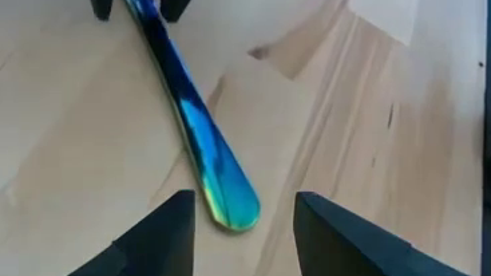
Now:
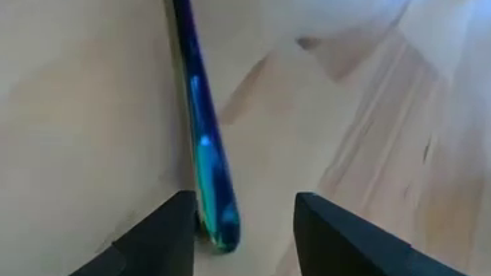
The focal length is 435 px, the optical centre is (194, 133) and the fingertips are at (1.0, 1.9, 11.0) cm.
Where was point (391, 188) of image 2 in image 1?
[358, 160]
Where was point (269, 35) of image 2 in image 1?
[224, 55]
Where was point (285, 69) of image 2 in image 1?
[243, 81]
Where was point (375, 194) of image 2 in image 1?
[343, 172]
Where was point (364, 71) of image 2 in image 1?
[319, 60]
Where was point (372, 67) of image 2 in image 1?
[326, 53]
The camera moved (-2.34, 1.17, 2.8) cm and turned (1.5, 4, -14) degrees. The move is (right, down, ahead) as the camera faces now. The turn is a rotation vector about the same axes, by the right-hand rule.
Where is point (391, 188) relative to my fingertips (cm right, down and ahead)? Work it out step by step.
In image 1: (358, 160)
Lens distortion: small
Corrected for the turn = (358, 160) rotated by (-1.5, -4, 14) degrees = (312, 205)
Shift in x = 312 − 391 = -79 px
Pixels from centre = 312 − 194 = 118 px
Depth = (focal length × move right − pixels from centre × move ahead) / shift = (435 × (-2.34) − 118 × 2.8) / (-79) = (-1017.9 − 330.4) / (-79) = -1348.3 / (-79) = 17.1 cm
Right of the camera = (x − centre x) × depth / focal length = (391 − 194) × 17.1 / 435 = 7.7 cm
Down from the camera = (y − centre y) × depth / focal length = (188 − 133) × 17.1 / 435 = 2.2 cm
Offset = (right, down, depth) − fingertips = (7.7, 2.2, 17.1) − (1.0, 1.9, 11.0) = (6.7, 0.3, 6.1) cm
Between the fingers? no
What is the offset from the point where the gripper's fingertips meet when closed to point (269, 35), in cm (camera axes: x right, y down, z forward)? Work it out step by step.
In image 1: (224, 55)
Lens distortion: small
Corrected for the turn = (224, 55) rotated by (-1.5, -4, 14) degrees = (210, 73)
Shift in x = 210 − 269 = -59 px
Pixels from centre = 210 − 194 = 16 px
Depth = (focal length × move right − pixels from centre × move ahead) / shift = (435 × (-2.34) − 16 × 2.8) / (-59) = (-1017.9 − 44.8) / (-59) = -1062.7 / (-59) = 18.0 cm
Right of the camera = (x − centre x) × depth / focal length = (269 − 194) × 18.0 / 435 = 3.1 cm
Down from the camera = (y − centre y) × depth / focal length = (35 − 133) × 18.0 / 435 = -4.1 cm
Offset = (right, down, depth) − fingertips = (3.1, -4.1, 18.0) − (1.0, 1.9, 11.0) = (2.1, -6.0, 7.0) cm
Between the fingers? no
